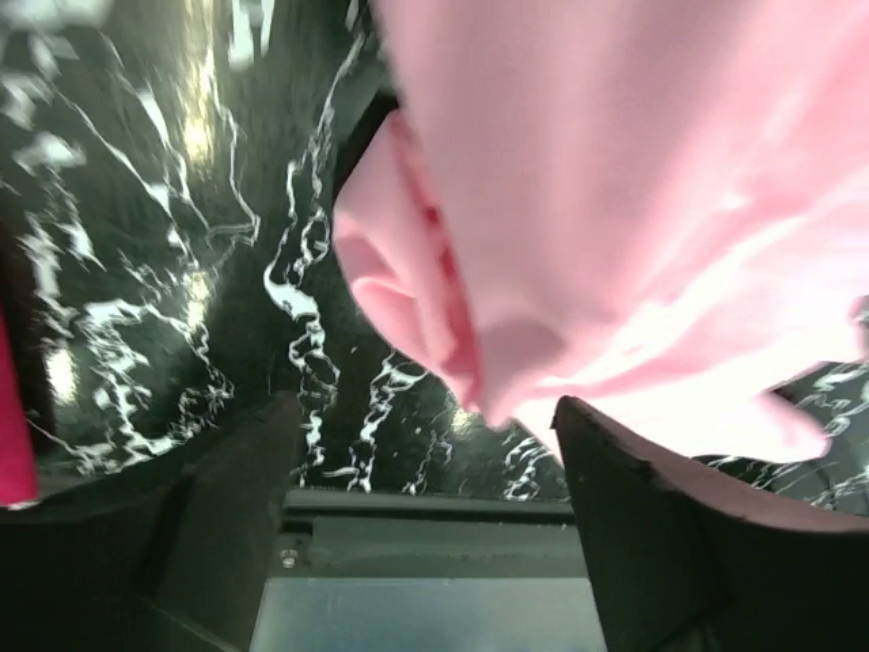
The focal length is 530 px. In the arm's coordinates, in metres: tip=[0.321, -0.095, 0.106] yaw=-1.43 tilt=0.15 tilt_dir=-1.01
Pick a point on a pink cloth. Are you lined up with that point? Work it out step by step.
Pink cloth: at (16, 455)
Spot straight below the gripper: (407, 252)
Error right in the image ≈ -0.203 m
Error up in the image ≈ -0.121 m
Image right, in the arm's axes = (cos(yaw), sin(yaw)) = (cos(-1.43), sin(-1.43)) = (0.140, -0.990)
Image up, in the arm's axes = (-sin(yaw), cos(yaw)) = (0.990, 0.140)
Move = error right · image right + error up · image up = -0.203 · (0.140, -0.990) + (-0.121) · (0.990, 0.140) = (-0.148, 0.184) m
Target = tip + move = (0.321, -0.095) + (-0.148, 0.184) = (0.173, 0.089) m
Length of the move = √((-0.148)² + 0.184²) = 0.236 m
Lined up (within 0.02 m)? 0.236 ≥ 0.02, so no
